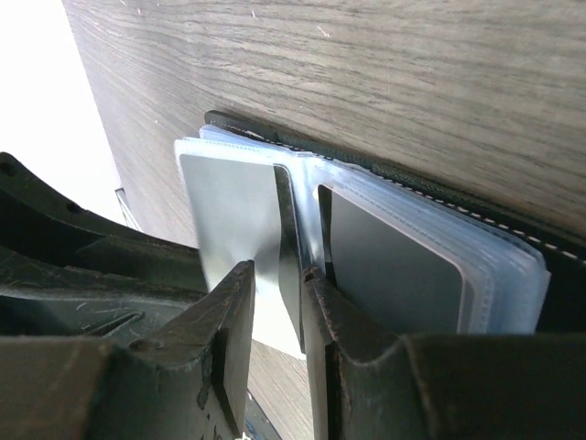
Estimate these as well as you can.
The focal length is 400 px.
[request] For pixel (255,201) and pixel (420,137), how much farther from the camera is the first? Report lengths in inches. Format: JSON
[reply] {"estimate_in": 2.0}
[request] So how far away from us is pixel (96,83) in this picture? Report lengths in inches. Format: JSON
[reply] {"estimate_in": 16.9}
[request] Would you say pixel (189,44) lies more than 20 in from where the camera is? Format: JSON
[reply] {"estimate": false}
[request] If I'm looking through this camera, how far away is pixel (248,325)? Report lengths in inches. Format: JSON
[reply] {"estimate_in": 4.7}
[request] what's the real distance pixel (393,170) to pixel (96,83)
Report lengths in inches. Format: JSON
[reply] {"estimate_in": 17.0}
[request] Work out how far pixel (248,325) is from pixel (189,44). Report lengths in inches. Format: JSON
[reply] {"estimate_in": 5.0}
[request] how far away is pixel (474,320) from the camera in this shot
Report lengths in inches. Format: JSON
[reply] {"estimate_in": 3.0}
